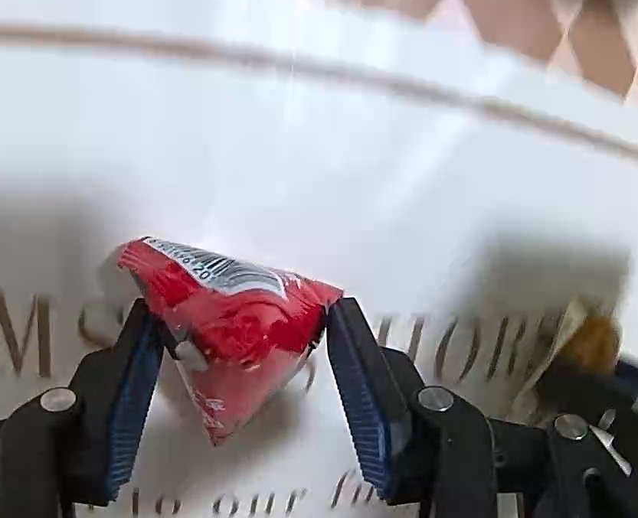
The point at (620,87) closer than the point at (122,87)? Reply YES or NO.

NO.

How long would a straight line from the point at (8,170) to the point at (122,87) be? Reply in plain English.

The vector from the point at (8,170) to the point at (122,87) has a length of 3.9 cm.

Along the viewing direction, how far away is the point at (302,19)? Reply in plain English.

The scene depth at the point at (302,19) is 12.5 cm.

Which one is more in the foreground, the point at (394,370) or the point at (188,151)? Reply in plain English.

Between the point at (394,370) and the point at (188,151), the lens is nearest to the point at (394,370).

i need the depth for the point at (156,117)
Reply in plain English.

The picture puts the point at (156,117) at a depth of 11.6 cm.

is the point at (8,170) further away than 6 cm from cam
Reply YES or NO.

YES.

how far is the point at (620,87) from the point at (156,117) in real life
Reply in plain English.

The point at (156,117) and the point at (620,87) are 20.2 cm apart.

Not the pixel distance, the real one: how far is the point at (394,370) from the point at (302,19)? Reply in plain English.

The segment joining the point at (394,370) and the point at (302,19) has a length of 9.9 cm.

